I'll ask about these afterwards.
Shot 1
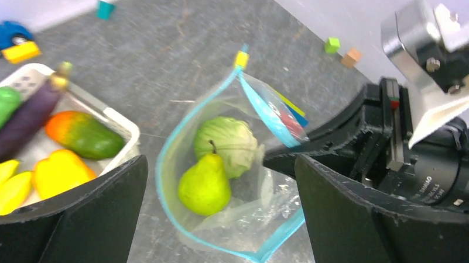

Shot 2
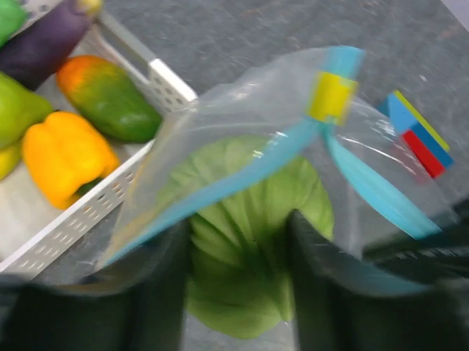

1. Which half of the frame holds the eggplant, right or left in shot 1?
left
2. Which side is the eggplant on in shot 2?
left
